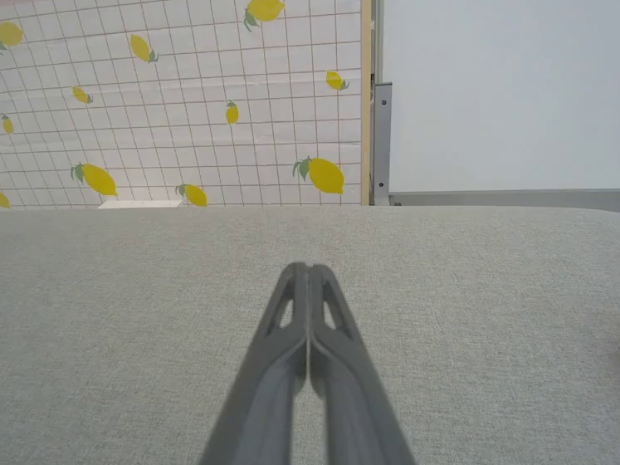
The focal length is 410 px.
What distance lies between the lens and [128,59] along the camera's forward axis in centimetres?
88.1

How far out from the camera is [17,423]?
0.23m

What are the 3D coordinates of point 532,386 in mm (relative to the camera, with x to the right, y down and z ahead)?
(126, 87, 235)

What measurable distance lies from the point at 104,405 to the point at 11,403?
0.198 feet

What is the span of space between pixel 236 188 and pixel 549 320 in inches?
32.54

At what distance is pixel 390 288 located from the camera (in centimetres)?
31.6

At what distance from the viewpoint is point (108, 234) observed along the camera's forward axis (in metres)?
0.42

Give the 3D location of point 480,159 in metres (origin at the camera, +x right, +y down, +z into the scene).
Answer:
(0.443, -0.191, 1.082)

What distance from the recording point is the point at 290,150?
95.0cm

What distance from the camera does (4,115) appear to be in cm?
97.8

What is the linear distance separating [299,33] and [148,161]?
1.559ft

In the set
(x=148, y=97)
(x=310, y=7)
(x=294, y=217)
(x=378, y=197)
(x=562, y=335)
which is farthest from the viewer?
(x=378, y=197)

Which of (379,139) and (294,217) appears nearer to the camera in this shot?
(294,217)

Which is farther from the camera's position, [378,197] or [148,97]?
[378,197]

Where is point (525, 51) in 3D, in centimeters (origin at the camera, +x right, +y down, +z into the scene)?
(49.1, -41.1, 94.7)

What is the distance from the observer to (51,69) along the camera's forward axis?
35.74 inches

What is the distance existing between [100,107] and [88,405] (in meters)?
0.89

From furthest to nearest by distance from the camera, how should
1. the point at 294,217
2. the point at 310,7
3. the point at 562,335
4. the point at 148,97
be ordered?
the point at 148,97 > the point at 310,7 > the point at 294,217 > the point at 562,335

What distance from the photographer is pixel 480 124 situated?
1037 millimetres

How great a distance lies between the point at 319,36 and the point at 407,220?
559 mm

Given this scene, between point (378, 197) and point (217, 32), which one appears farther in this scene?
point (378, 197)

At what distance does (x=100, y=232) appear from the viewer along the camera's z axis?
42.7cm

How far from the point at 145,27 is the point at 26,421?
840 mm
